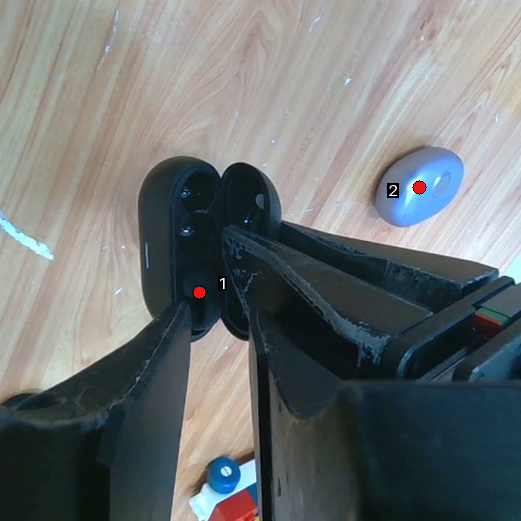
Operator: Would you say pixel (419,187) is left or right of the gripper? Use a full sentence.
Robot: To line up with pixel (419,187), the gripper must shift right.
